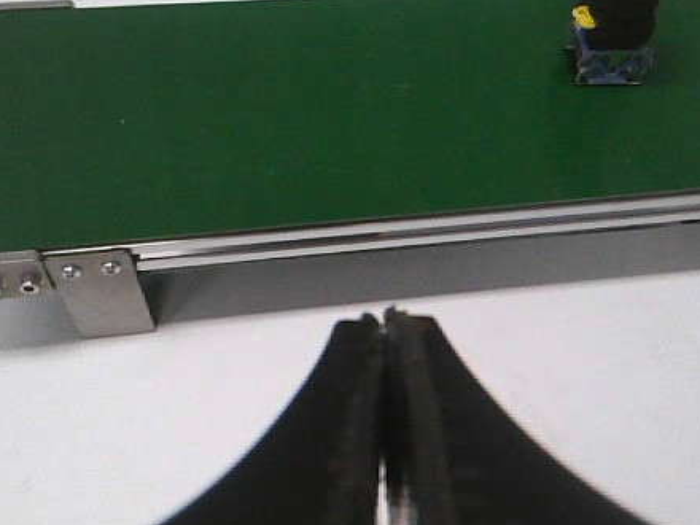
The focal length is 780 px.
viewer distance to the white bench seen at (x=697, y=401)	0.370 meters
the green conveyor belt seen at (x=269, y=115) ↔ the spot at pixel (x=280, y=172) distance	0.035 meters
measured distance the yellow button seen at (x=632, y=0) to the white bench seen at (x=697, y=401)	0.189 meters
the spot at pixel (x=571, y=58) to the bolted bracket seen at (x=101, y=291) dist	0.254 meters
est. distance the spot at pixel (x=676, y=172) to the spot at pixel (x=276, y=322)	0.201 meters
